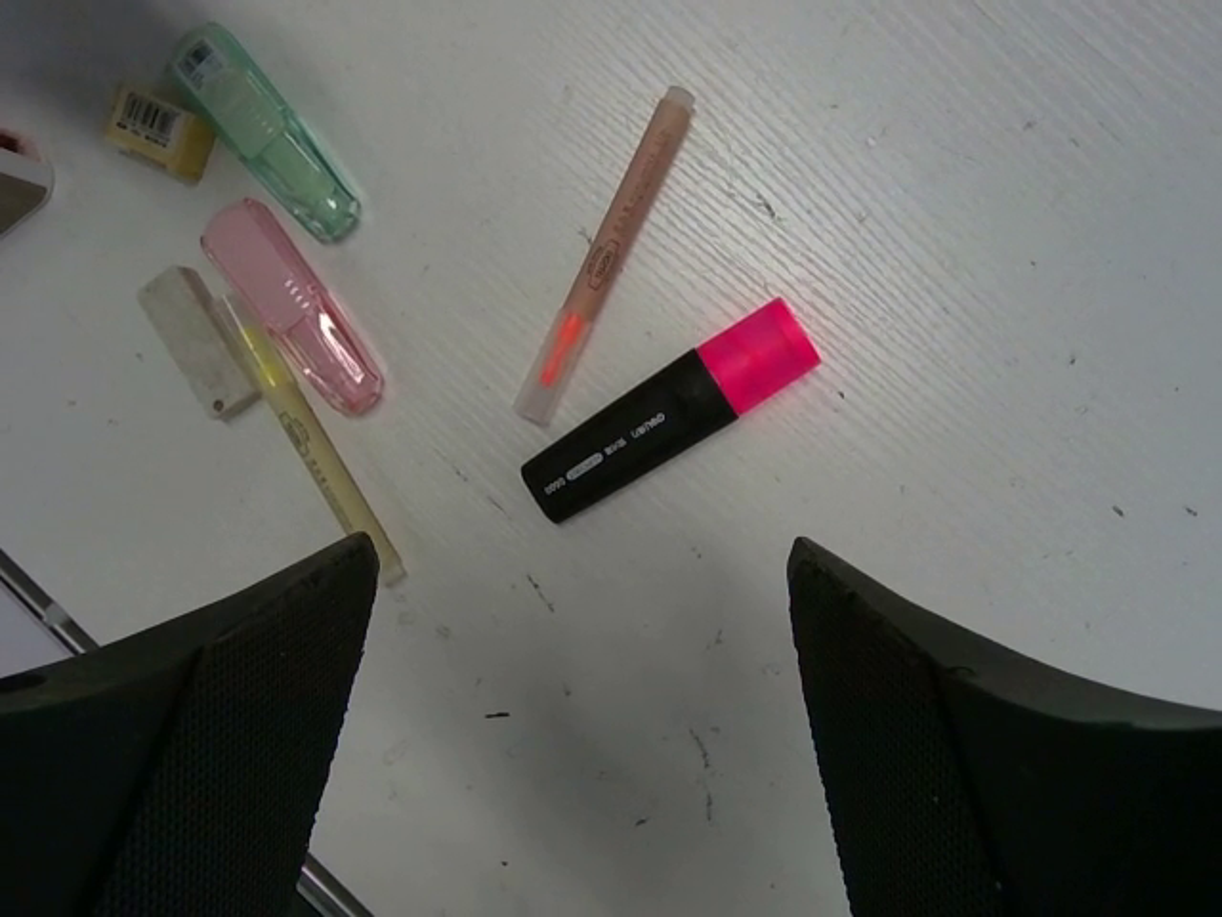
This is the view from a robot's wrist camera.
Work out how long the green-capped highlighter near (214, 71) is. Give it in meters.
Roughly 0.087 meters at its longest.

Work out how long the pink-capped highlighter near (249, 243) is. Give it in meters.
Roughly 0.087 meters at its longest.

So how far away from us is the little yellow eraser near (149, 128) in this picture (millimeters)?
It's roughly 261 millimeters from the lens.

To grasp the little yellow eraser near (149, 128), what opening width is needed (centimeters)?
Approximately 2.1 centimeters.

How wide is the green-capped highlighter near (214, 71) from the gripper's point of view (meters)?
That'd be about 0.025 meters.

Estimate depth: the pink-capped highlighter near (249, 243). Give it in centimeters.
Approximately 26.2 centimeters.

